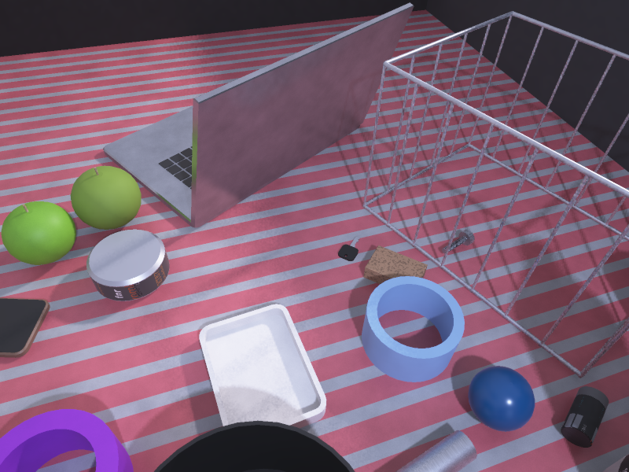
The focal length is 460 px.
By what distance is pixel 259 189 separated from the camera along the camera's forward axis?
0.651 metres

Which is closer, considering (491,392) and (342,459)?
(342,459)

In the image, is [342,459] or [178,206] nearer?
[342,459]

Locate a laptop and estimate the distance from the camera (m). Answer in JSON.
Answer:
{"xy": [261, 123], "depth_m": 0.524}

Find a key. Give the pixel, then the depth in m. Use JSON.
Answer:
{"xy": [349, 250], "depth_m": 0.577}

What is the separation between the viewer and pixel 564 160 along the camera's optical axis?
0.378 meters

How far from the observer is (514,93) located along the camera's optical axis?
0.862 meters

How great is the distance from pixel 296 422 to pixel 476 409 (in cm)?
16.1

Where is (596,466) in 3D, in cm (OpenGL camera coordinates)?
(25.2, -20.5, -41.3)

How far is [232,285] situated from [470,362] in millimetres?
274

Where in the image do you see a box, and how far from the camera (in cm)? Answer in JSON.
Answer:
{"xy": [391, 266], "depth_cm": 53.9}

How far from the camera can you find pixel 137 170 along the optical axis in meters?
0.658

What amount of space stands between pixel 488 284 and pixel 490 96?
45.0cm

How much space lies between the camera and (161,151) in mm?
689

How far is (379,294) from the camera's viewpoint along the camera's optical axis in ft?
1.563

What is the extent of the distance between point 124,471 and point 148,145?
473 millimetres

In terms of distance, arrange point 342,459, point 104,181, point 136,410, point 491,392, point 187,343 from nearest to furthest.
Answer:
point 342,459, point 491,392, point 136,410, point 187,343, point 104,181

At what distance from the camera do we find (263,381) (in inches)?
17.94

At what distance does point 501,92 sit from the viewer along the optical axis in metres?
0.862

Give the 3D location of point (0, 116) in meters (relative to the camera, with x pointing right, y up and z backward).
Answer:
(-0.516, 0.196, -0.760)
